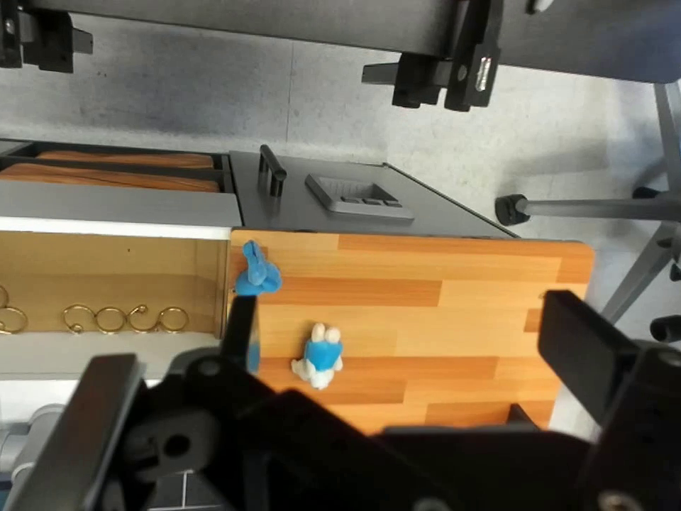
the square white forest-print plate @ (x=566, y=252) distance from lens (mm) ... No square white forest-print plate in view.
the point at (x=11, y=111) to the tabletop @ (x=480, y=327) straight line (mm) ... 884
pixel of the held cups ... Held cups not found.
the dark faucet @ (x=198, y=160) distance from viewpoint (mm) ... Dark faucet not found.
